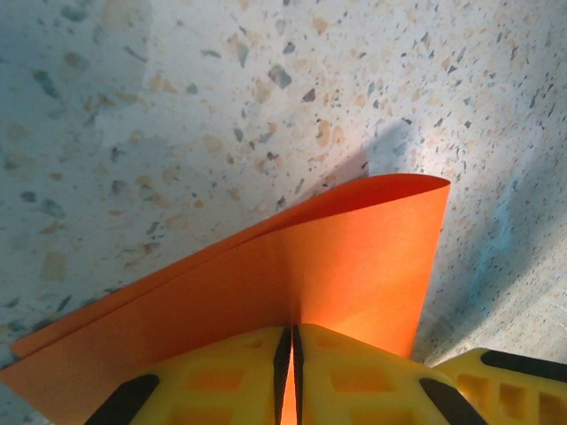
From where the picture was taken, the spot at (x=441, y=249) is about 5 inches away.
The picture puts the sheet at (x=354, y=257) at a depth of 3 inches.
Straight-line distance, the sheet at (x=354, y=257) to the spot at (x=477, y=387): 3 inches.
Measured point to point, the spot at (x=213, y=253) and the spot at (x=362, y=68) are 2 inches apart.
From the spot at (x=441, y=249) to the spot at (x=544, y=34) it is 3 inches.
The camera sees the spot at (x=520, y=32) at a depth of 4 inches.
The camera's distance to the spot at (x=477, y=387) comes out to 5 inches.
